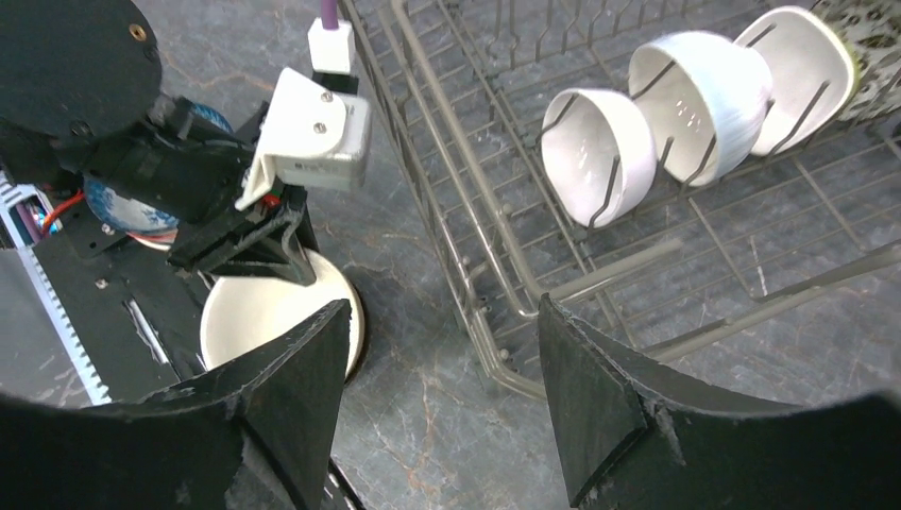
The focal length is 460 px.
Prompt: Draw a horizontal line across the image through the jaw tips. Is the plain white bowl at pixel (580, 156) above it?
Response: yes

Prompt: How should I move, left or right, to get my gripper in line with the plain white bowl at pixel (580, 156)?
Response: right

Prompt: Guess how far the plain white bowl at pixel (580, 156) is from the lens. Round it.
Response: 16 in

